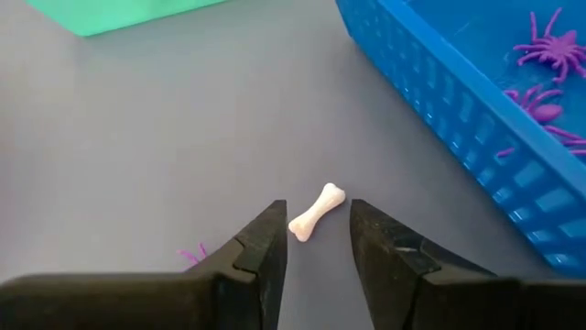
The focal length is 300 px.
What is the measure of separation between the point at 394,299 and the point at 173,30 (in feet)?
0.63

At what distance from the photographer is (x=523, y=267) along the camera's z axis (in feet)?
0.31

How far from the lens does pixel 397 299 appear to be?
73 mm

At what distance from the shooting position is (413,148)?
119 mm

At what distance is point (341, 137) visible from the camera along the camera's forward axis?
0.13m

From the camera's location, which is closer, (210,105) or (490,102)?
(490,102)

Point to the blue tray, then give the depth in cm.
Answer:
(476, 119), 7.6 cm

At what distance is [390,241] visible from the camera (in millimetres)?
76

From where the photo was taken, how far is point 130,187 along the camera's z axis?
0.491ft

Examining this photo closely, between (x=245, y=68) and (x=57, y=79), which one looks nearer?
(x=245, y=68)

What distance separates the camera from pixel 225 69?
0.16 m

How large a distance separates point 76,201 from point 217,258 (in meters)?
0.14

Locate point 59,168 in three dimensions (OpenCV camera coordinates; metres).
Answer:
(-0.134, 0.003, 0.169)

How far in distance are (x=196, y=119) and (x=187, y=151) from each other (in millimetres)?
18

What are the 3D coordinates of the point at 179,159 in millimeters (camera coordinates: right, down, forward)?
(-57, -2, 148)

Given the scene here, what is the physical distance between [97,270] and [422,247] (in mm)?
141

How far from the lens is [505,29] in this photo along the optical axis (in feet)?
0.41
